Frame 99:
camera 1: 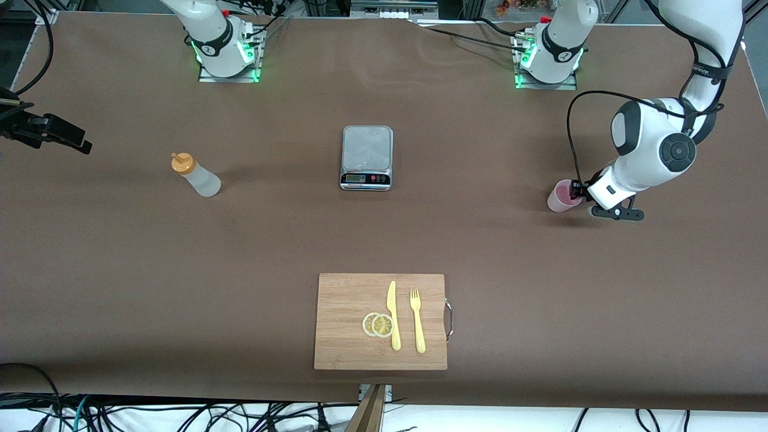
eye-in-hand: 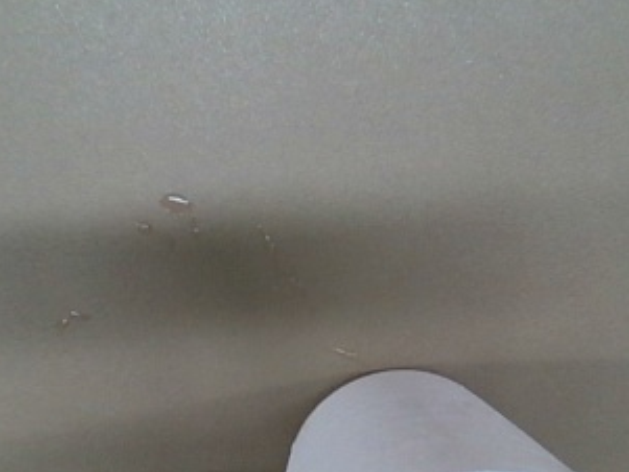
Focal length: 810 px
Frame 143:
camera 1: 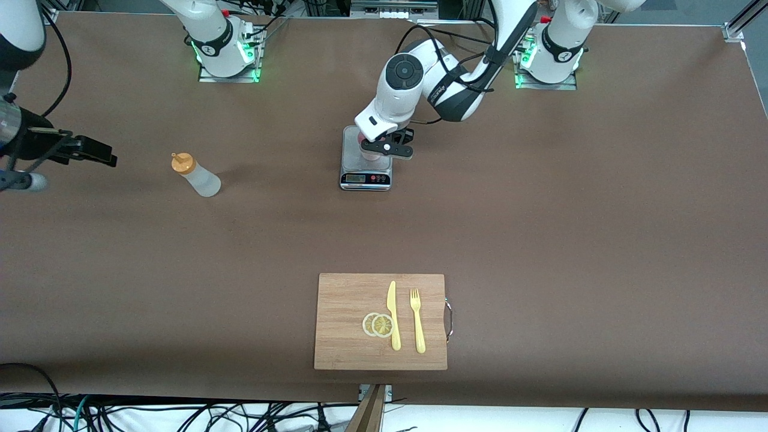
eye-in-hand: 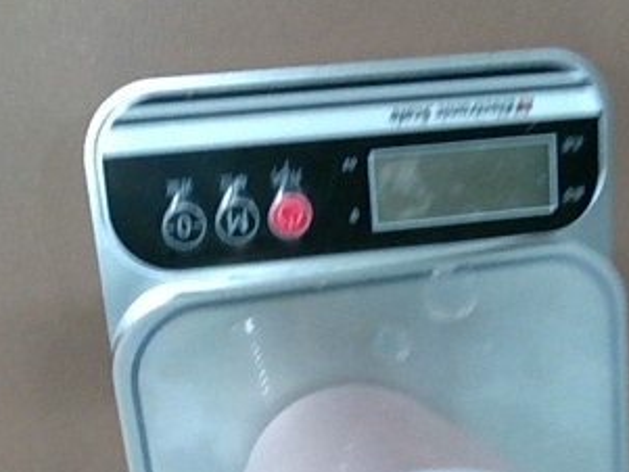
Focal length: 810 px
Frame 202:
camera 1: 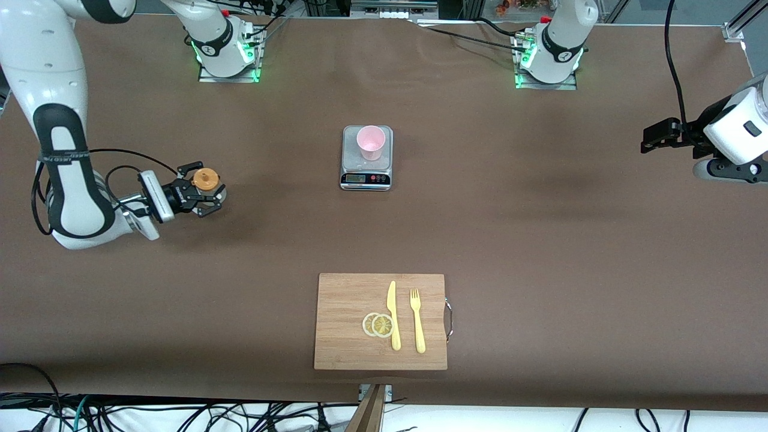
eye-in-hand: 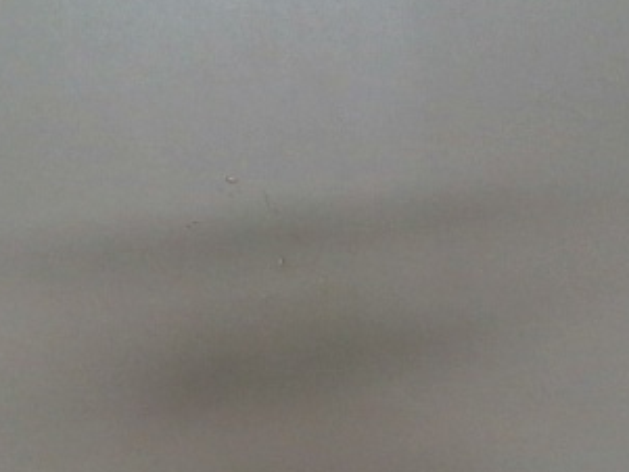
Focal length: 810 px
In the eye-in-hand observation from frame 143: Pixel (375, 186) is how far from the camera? Roughly 8.5 inches.
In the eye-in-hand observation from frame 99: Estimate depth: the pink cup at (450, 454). The depth is 5.7 inches.
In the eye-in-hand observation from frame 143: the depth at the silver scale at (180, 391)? 8.5 inches from the camera.
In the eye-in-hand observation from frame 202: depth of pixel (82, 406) About 23.3 inches.
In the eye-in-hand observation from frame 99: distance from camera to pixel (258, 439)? Close to 8.4 inches.
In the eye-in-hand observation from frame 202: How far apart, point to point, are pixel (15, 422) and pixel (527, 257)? About 15.6 inches.
